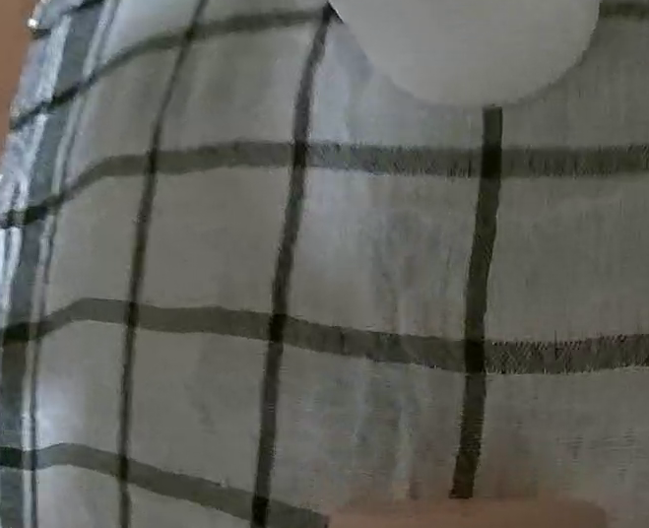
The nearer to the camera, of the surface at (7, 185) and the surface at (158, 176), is the surface at (158, 176).
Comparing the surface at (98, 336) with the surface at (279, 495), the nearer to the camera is the surface at (279, 495).
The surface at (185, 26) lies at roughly 22.7 centimetres from the camera.
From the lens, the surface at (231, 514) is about 17.2 centimetres away.
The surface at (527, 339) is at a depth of 14.2 centimetres.
